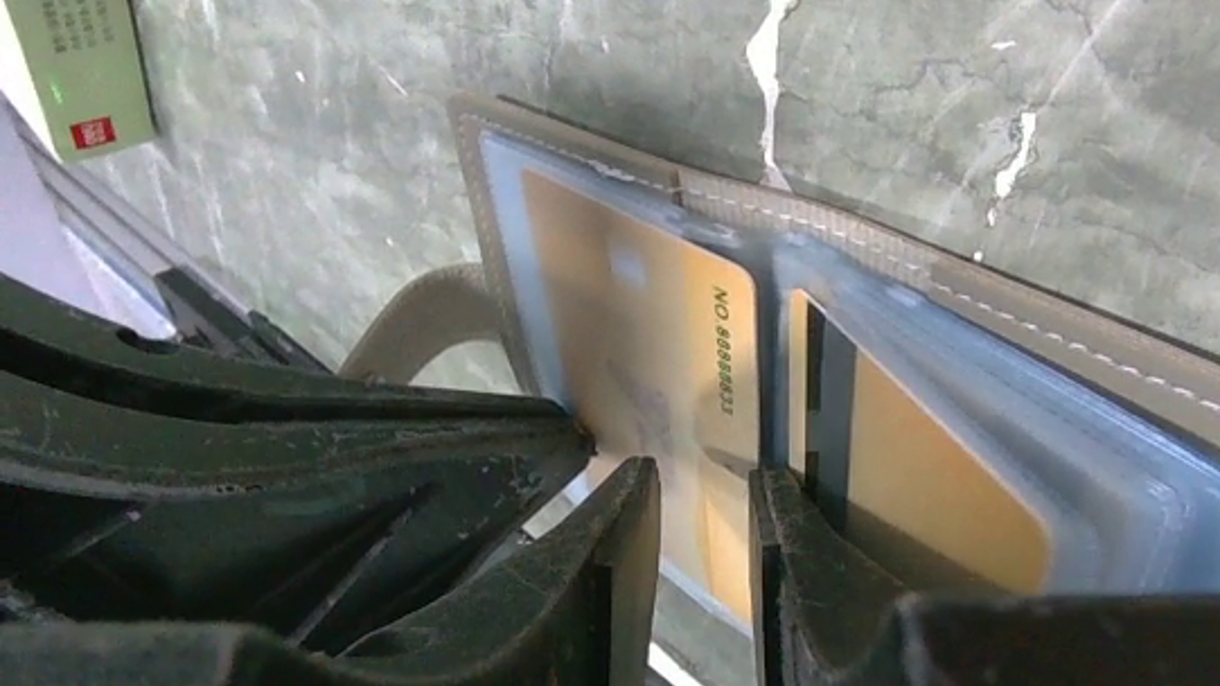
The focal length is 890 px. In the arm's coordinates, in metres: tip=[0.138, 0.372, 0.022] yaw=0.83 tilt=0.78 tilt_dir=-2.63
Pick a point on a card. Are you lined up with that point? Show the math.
Card: pixel (894, 481)
Where the gripper would land if lowered straight down: (730, 465)
Error right in the picture ~ 0.032 m
Error up in the picture ~ 0.018 m
Picture right, in the arm's axes = (cos(yaw), sin(yaw)) = (cos(0.83), sin(0.83)) = (0.675, 0.738)
Picture up, in the arm's axes = (-sin(yaw), cos(yaw)) = (-0.738, 0.675)
Move = error right * picture right + error up * picture up = 0.032 * (0.675, 0.738) + 0.018 * (-0.738, 0.675) = (0.008, 0.036) m
Goal = tip + move = (0.138, 0.372) + (0.008, 0.036) = (0.146, 0.408) m
Length of the move = sqrt(0.008**2 + 0.036**2) = 0.037 m
Lined up (within 0.02 m)? 0.037 >= 0.02, so no
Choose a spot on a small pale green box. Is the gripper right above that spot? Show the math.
Small pale green box: pixel (73, 75)
Where the gripper would land if lowered straight down: (730, 465)
Error right in the picture ~ -0.271 m
Error up in the picture ~ 0.007 m
Picture right, in the arm's axes = (cos(yaw), sin(yaw)) = (cos(0.83), sin(0.83)) = (0.675, 0.738)
Picture up, in the arm's axes = (-sin(yaw), cos(yaw)) = (-0.738, 0.675)
Move = error right * picture right + error up * picture up = -0.271 * (0.675, 0.738) + 0.007 * (-0.738, 0.675) = (-0.188, -0.195) m
Goal = tip + move = (0.138, 0.372) + (-0.188, -0.195) = (-0.050, 0.177) m
Length of the move = sqrt((-0.188)**2 + (-0.195)**2) = 0.271 m
Lined up (within 0.02 m)? 0.271 >= 0.02, so no
